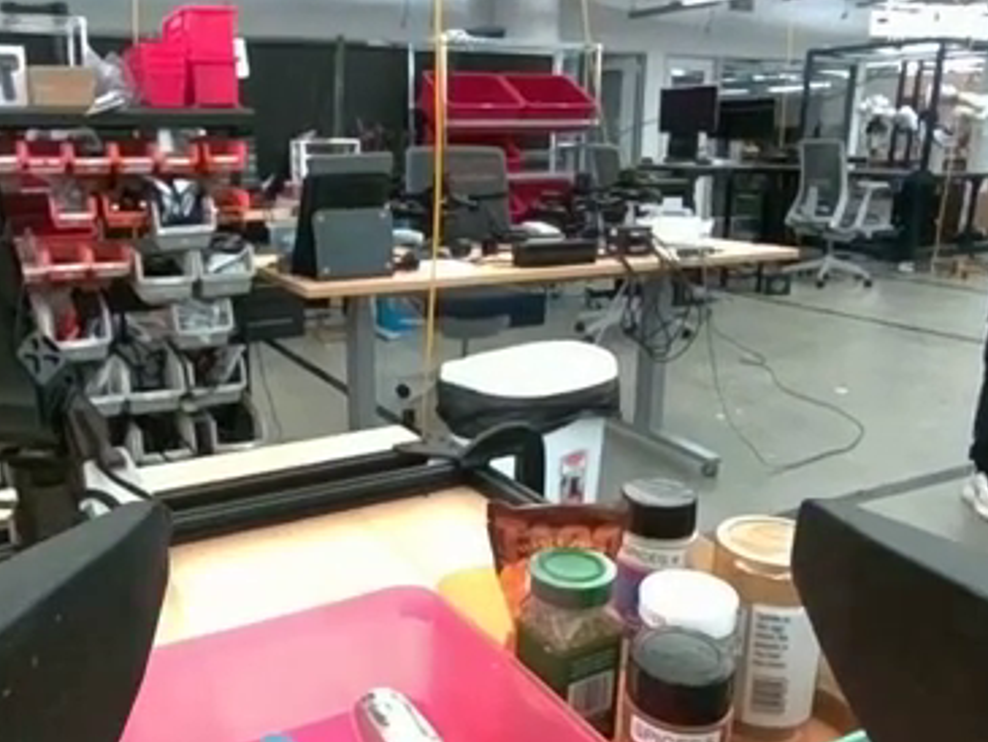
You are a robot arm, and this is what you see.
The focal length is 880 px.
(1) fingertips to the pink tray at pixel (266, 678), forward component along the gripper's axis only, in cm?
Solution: The pink tray at pixel (266, 678): 29.6 centimeters.
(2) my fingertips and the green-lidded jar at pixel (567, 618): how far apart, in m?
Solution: The green-lidded jar at pixel (567, 618) is 0.343 meters away.
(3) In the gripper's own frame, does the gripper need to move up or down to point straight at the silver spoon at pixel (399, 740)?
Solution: For pointing at the silver spoon at pixel (399, 740), the required vertical shift in the end effector's frame is down.
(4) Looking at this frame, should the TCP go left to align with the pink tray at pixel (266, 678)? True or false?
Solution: True
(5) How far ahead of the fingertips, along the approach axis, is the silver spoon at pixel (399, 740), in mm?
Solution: 268 millimeters from the fingertips.
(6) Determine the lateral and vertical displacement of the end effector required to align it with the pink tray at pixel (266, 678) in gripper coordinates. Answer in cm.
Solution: To line the gripper up with the pink tray at pixel (266, 678) in its own frame, it should move 8.1 centimeters to the left and 26.1 centimeters down.
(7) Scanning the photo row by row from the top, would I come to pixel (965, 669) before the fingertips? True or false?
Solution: False.
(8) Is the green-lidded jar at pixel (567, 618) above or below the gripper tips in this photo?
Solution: The green-lidded jar at pixel (567, 618) appears below the gripper tips in the photo.
